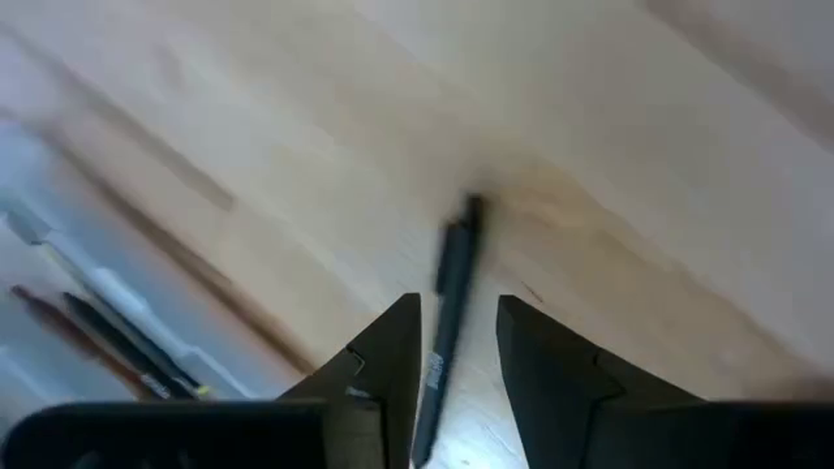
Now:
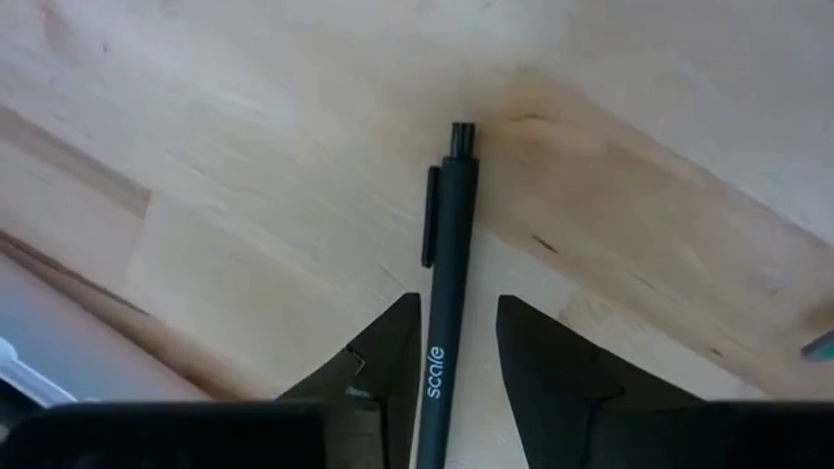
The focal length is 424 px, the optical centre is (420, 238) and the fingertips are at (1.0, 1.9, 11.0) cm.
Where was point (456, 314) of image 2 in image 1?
[455, 333]
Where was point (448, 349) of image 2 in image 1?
[446, 357]
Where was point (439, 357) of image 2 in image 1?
[438, 363]
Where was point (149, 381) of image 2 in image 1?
[227, 330]
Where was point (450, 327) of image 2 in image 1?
[449, 341]
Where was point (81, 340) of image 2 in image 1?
[183, 295]
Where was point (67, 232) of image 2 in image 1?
[174, 213]
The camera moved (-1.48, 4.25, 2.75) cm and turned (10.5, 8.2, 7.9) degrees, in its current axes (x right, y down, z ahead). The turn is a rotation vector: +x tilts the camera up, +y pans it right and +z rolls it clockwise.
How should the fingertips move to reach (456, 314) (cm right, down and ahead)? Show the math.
In image 1: (455, 333)
Lens distortion: small
Without the rotation = (455, 333) rotated by (-10.5, -8.2, -7.9) degrees = (414, 416)
Disparity in y = 416 - 314 = 102 px
Pixels from centre = 416 - 238 = 178 px
Depth = (focal length * move down - pixels from centre * move ahead) / disparity = (424 * 4.25 - 178 * 2.75) / 102 = (1802 - 489.5) / 102 = 1312.5 / 102 = 12.9 cm
Right of the camera = (x - centre x) * depth / focal length = (456 - 420) * 12.9 / 424 = 1.1 cm
Down from the camera = (y - centre y) * depth / focal length = (314 - 238) * 12.9 / 424 = 2.3 cm
Offset = (right, down, depth) - fingertips = (1.1, 2.3, 12.9) - (1.0, 1.9, 11.0) = (0.1, 0.4, 1.9) cm
If I closed now, would that point be between the fingertips? no
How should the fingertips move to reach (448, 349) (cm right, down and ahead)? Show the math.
In image 1: (446, 357)
Lens distortion: small
Without the rotation = (446, 357) rotated by (-10.5, -8.2, -7.9) degrees = (408, 445)
Disparity in y = 445 - 349 = 96 px
Pixels from centre = 445 - 238 = 207 px
Depth = (focal length * move down - pixels from centre * move ahead) / disparity = (424 * 4.25 - 207 * 2.75) / 96 = (1802 - 569.25) / 96 = 1232.75 / 96 = 12.8 cm
Right of the camera = (x - centre x) * depth / focal length = (448 - 420) * 12.8 / 424 = 0.8 cm
Down from the camera = (y - centre y) * depth / focal length = (349 - 238) * 12.8 / 424 = 3.4 cm
Offset = (right, down, depth) - fingertips = (0.8, 3.4, 12.8) - (1.0, 1.9, 11.0) = (-0.2, 1.5, 1.8) cm
If I closed now, would that point be between the fingertips? no
